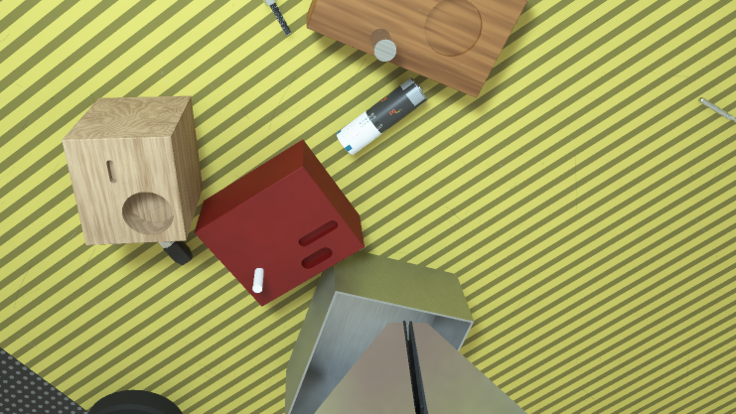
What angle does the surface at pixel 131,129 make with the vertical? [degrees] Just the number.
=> 0
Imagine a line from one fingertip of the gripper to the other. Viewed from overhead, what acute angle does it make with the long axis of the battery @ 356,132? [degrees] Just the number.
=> 38
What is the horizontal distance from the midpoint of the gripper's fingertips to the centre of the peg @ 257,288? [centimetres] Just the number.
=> 18
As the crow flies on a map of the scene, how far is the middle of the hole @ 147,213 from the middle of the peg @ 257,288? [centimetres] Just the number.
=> 9
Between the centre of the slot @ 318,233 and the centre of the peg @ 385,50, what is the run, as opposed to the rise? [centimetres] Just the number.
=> 15
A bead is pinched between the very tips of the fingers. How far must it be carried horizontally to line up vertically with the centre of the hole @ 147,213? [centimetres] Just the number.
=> 16
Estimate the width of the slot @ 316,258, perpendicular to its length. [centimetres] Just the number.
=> 1
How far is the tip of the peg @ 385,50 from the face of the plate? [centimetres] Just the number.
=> 3
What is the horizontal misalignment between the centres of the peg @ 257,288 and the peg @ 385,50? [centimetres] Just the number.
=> 19
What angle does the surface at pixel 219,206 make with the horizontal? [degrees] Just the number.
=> 90
